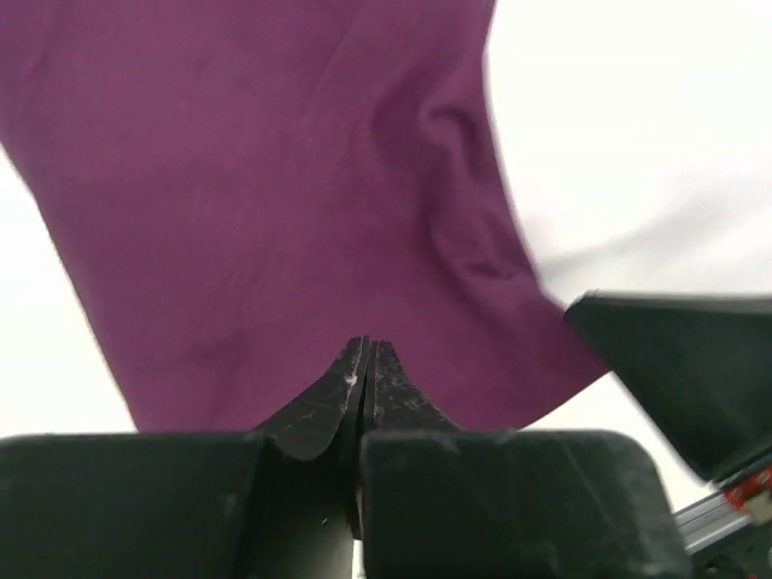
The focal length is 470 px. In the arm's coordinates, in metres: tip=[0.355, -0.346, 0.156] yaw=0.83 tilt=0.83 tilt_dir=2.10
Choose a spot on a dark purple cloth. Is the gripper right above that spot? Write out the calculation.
Dark purple cloth: at (263, 180)
Where the gripper would land: (323, 310)
Error right in the picture: about -0.027 m
Error up in the picture: about 0.063 m
Picture right, in the arm's axes = (cos(yaw), sin(yaw)) = (cos(0.83), sin(0.83)) = (0.675, 0.738)
Picture up, in the arm's axes = (-sin(yaw), cos(yaw)) = (-0.738, 0.675)
Move = error right * picture right + error up * picture up = -0.027 * (0.675, 0.738) + 0.063 * (-0.738, 0.675) = (-0.065, 0.023) m
Target = tip + move = (0.355, -0.346) + (-0.065, 0.023) = (0.290, -0.323) m
Length of the move = sqrt((-0.065)^2 + 0.023^2) = 0.069 m
Lined up (within 0.02 m)? 0.069 >= 0.02, so no
